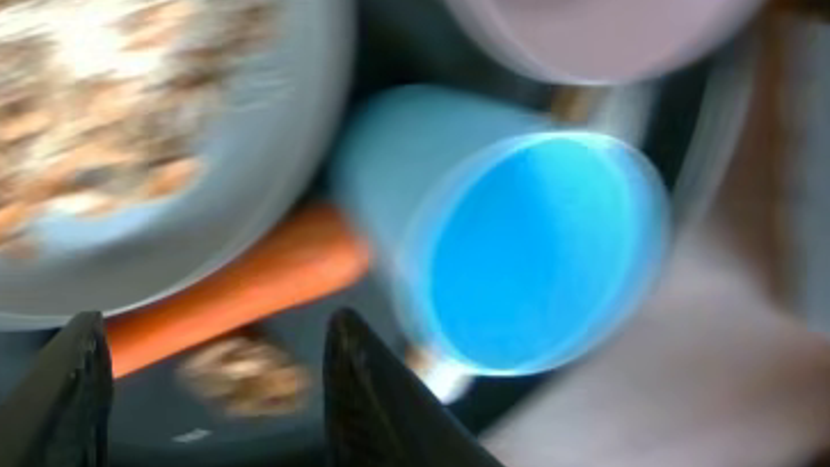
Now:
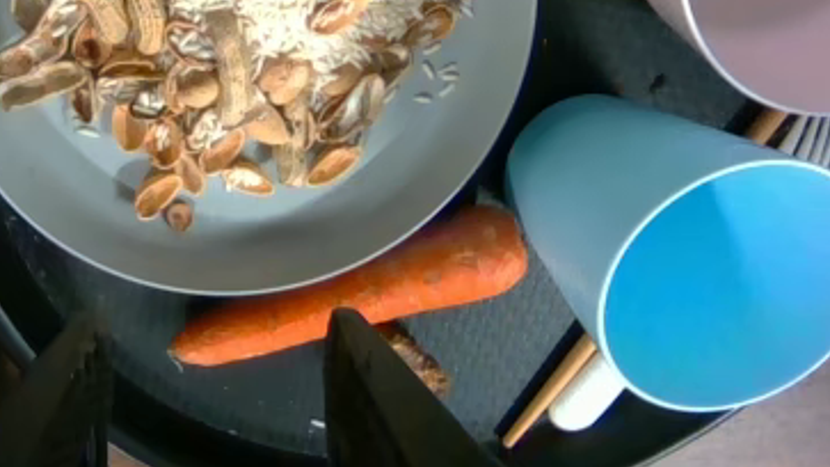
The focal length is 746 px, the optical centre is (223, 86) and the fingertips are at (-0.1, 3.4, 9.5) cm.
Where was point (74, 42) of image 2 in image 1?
out of view
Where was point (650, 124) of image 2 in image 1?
[458, 107]
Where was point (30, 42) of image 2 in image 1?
out of view
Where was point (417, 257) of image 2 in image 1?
[264, 260]
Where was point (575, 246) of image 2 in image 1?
[402, 232]
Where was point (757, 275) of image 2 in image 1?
[553, 242]
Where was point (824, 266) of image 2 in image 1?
[601, 227]
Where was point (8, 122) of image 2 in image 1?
out of view
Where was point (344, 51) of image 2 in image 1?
[164, 66]
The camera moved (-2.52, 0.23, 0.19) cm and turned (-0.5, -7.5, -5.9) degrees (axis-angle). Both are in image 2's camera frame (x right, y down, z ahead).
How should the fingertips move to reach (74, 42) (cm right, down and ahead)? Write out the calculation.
In image 1: out of view, so can't triangulate
Estimated depth ~ 23.5 cm
Right of the camera = (x - centre x) * depth / focal length = (74 - 223) * 23.5 / 746 = -4.7 cm
Down from the camera = (y - centre y) * depth / focal length = (42 - 86) * 23.5 / 746 = -1.4 cm
From the fingertips = (right, down, depth) - fingertips = (-4.7, -1.4, 23.5) - (-0.1, 3.4, 9.5) = (-4.6, -4.8, 14.0) cm
Between the fingers? no
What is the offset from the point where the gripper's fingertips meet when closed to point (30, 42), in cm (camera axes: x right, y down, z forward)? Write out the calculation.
In image 1: out of view, so can't triangulate
Estimated depth ~ 23.2 cm
Right of the camera = (x - centre x) * depth / focal length = (30 - 223) * 23.2 / 746 = -6.0 cm
Down from the camera = (y - centre y) * depth / focal length = (42 - 86) * 23.2 / 746 = -1.4 cm
From the fingertips = (right, down, depth) - fingertips = (-6.0, -1.4, 23.2) - (-0.1, 3.4, 9.5) = (-5.9, -4.8, 13.7) cm
Between the fingers? no
